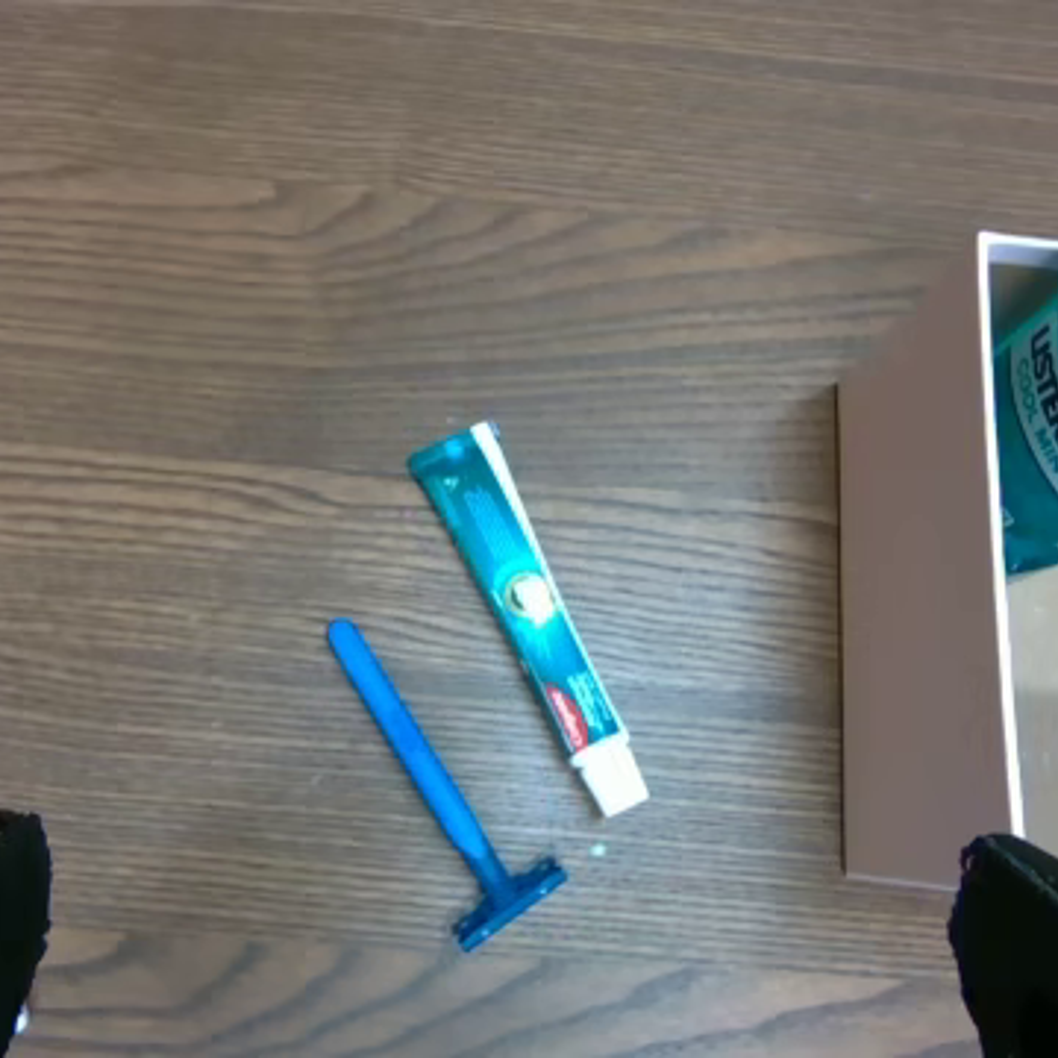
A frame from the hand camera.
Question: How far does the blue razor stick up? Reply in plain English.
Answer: As it sits, the blue razor is 1.6 cm tall.

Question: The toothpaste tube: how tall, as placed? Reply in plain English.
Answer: The toothpaste tube rises 2.2 cm from the table.

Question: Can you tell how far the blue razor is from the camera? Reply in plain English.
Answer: The depth at the blue razor is 29.9 cm.

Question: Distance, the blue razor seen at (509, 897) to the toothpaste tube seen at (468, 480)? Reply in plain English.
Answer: The distance from the blue razor seen at (509, 897) to the toothpaste tube seen at (468, 480) is 14.0 cm.

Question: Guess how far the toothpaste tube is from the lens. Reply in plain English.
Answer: From the lens, the toothpaste tube is about 33.9 cm away.

